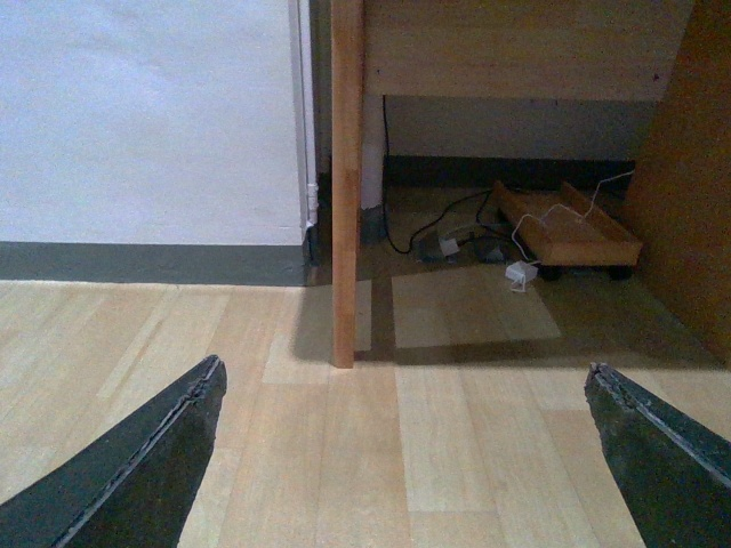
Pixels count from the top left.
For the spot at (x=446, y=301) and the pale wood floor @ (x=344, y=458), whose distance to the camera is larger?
Probably the spot at (x=446, y=301).

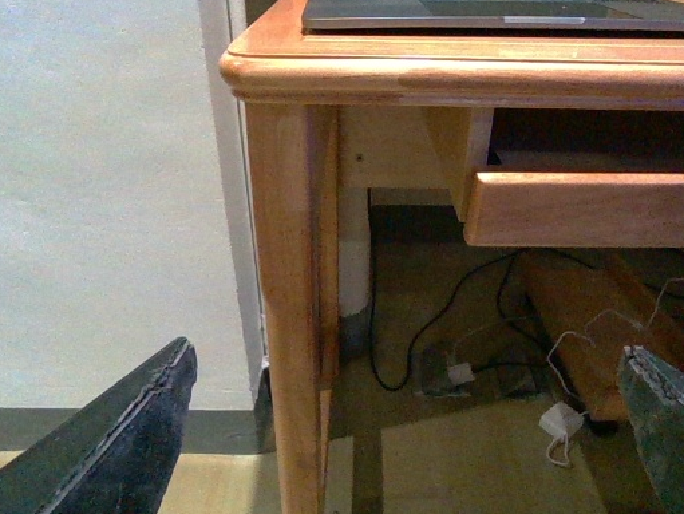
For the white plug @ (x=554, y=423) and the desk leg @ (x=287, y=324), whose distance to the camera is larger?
Probably the white plug.

